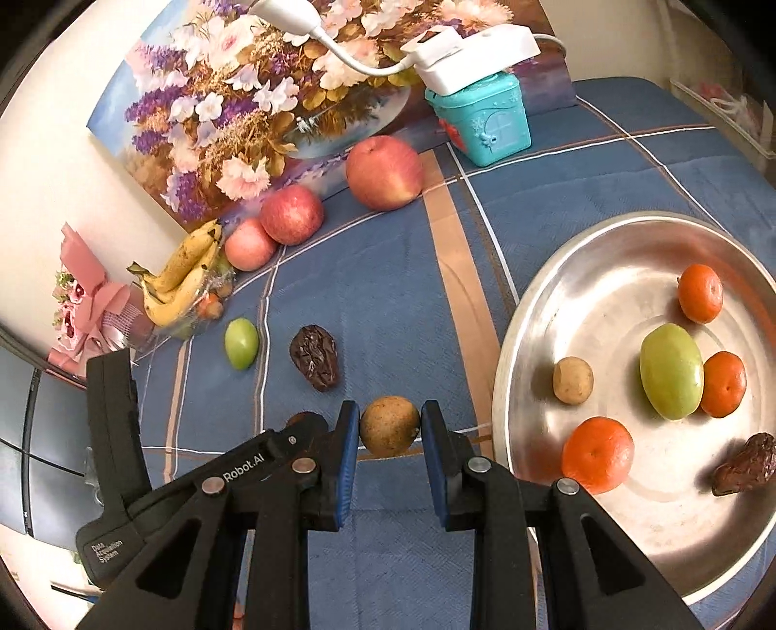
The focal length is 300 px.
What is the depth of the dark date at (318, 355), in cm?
24.0
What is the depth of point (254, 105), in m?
0.248
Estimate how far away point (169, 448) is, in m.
0.327
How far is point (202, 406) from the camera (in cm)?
31.6
